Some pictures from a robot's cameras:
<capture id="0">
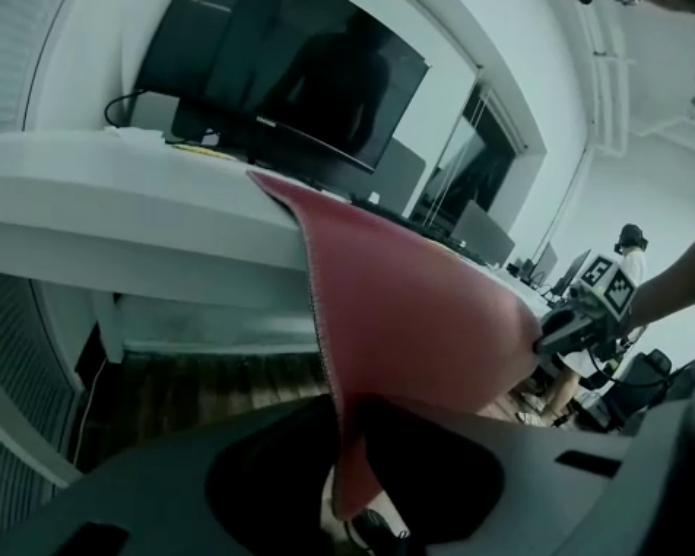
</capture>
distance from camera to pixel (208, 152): 0.373 metres
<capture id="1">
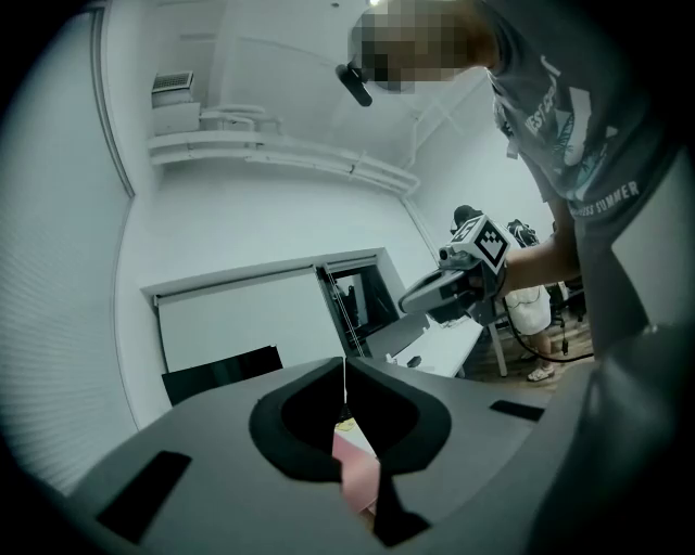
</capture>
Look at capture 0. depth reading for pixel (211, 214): 0.087 metres
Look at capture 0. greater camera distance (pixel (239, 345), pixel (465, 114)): Pixel (465, 114)
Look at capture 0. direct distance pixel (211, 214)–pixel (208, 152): 0.426 metres
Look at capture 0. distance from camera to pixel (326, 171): 0.652 metres
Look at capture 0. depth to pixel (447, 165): 1.229 metres
